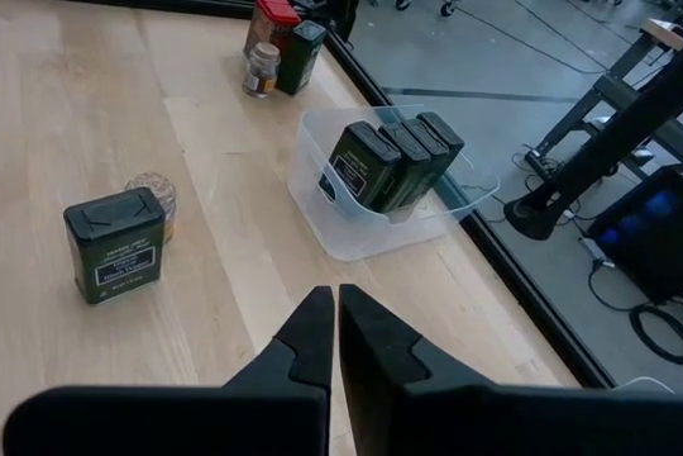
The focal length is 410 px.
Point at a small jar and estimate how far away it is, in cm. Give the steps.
Position in the image: (264, 56)
Opposite edges: (256, 95), (267, 43)
Apparent size = √((267 - 256)² + (95 - 43)²) = 53 px
Real size ≈ 6.4 cm
Depth = focal length · real size / apparent size = 410 · 6.4 / 53 = 49.5 cm
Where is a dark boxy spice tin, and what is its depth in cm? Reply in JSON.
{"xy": [113, 223], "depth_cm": 25.9}
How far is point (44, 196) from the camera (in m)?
0.350
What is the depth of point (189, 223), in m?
0.378
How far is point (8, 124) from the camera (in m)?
0.386
